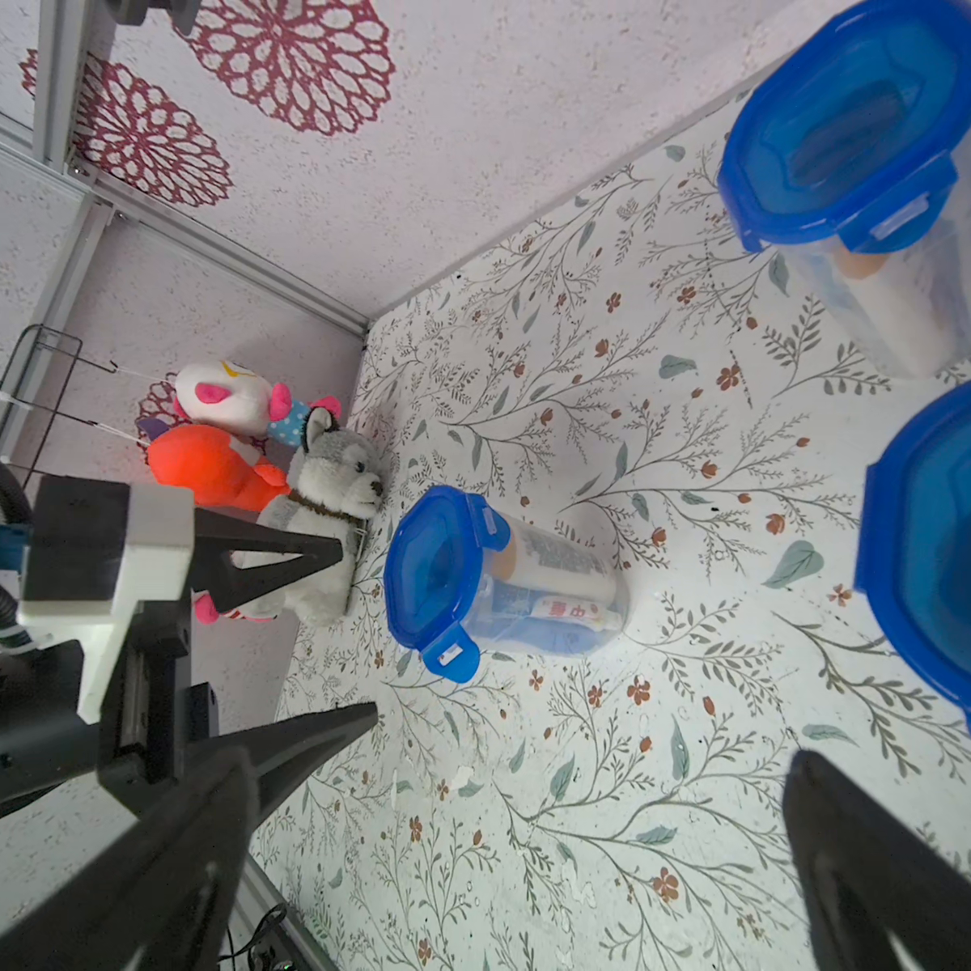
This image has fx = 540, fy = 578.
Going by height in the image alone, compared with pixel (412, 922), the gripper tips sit higher.
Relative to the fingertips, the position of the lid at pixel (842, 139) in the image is higher.
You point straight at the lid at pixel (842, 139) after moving 123 millimetres to the right and 103 millimetres up.
